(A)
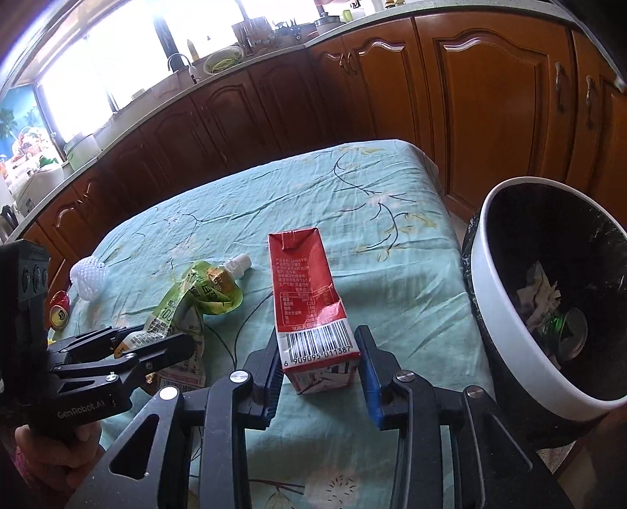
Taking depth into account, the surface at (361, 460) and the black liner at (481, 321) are 10.2 cm apart.
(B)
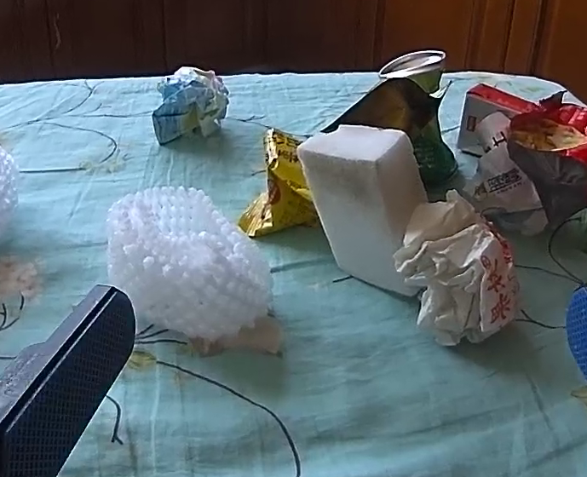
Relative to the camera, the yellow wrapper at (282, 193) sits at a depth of 29.4 cm.
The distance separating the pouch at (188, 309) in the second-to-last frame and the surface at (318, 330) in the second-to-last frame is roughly 11.2 cm.
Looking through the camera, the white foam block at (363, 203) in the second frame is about 23.2 cm away.
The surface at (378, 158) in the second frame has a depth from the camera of 21.4 cm.
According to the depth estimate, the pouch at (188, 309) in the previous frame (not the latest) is 15.9 cm from the camera.
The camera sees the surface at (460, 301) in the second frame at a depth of 21.6 cm.
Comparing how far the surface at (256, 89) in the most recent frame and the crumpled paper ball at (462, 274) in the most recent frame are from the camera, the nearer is the crumpled paper ball at (462, 274) in the most recent frame.
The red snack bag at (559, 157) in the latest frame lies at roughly 24.0 cm from the camera.
